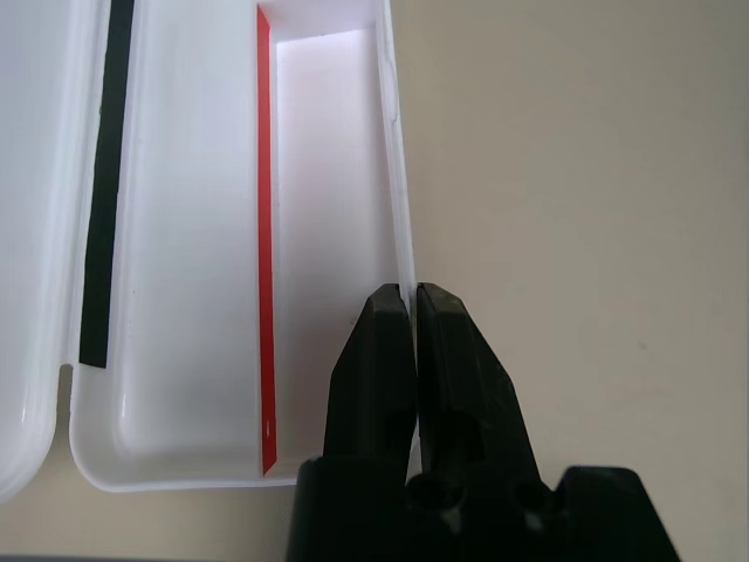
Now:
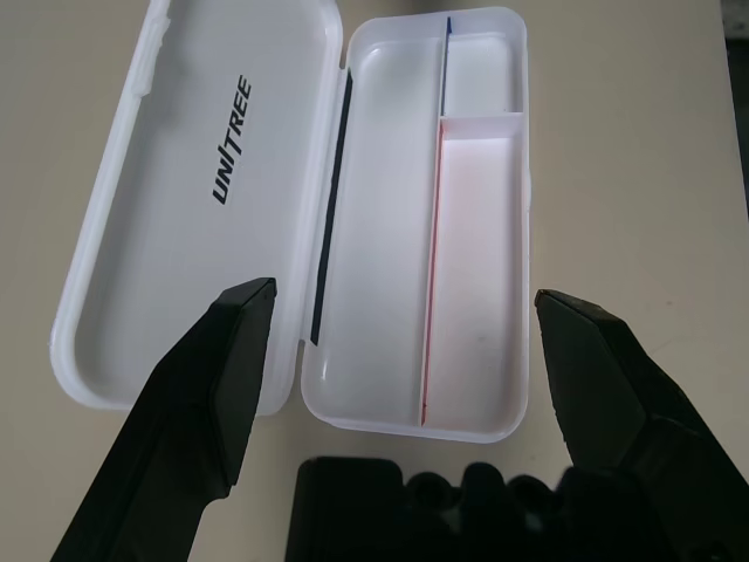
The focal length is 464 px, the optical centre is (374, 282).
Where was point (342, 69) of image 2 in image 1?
out of view
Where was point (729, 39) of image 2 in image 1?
out of view
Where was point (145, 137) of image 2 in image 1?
out of view
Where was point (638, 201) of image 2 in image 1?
[625, 206]
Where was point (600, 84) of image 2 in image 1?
[600, 38]
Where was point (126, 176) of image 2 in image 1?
out of view
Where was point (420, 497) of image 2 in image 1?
on the gripper
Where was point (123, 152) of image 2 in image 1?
out of view
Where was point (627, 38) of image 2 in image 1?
out of view
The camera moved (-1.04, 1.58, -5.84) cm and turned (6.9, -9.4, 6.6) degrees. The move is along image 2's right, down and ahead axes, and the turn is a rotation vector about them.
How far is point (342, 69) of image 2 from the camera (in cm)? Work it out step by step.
In image 1: out of view, so can't triangulate
Depth by eye: about 22.9 cm
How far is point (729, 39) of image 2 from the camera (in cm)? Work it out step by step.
In image 1: out of view, so can't triangulate
Depth by eye: about 20.2 cm
